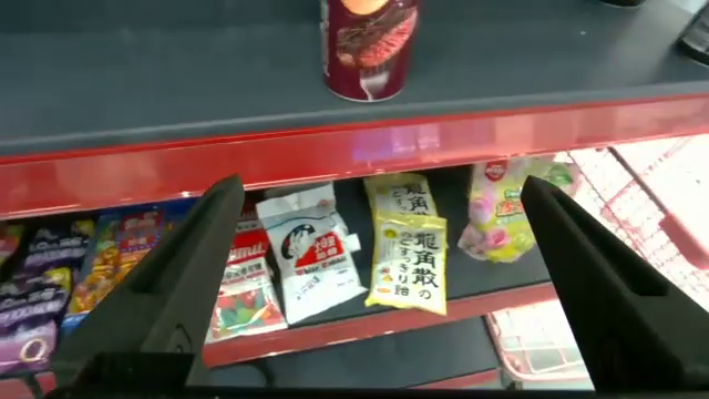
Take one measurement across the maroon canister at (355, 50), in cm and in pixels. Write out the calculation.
Real size ≈ 6.0 cm
Edge pixels: (324, 50), (409, 50)
Size in pixels = 409 - 324 = 85 px
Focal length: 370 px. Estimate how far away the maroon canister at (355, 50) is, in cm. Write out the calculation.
Distance from the camera = focal length × real size / size in pixels = 370 × 6.0 / 85 = 26.1 cm
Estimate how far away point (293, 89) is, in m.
0.278
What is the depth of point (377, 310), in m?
0.597
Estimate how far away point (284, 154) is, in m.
0.254
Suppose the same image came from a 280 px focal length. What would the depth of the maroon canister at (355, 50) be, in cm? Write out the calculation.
Distance from the camera = focal length × real size / size in pixels = 280 × 6.0 / 85 = 19.8 cm
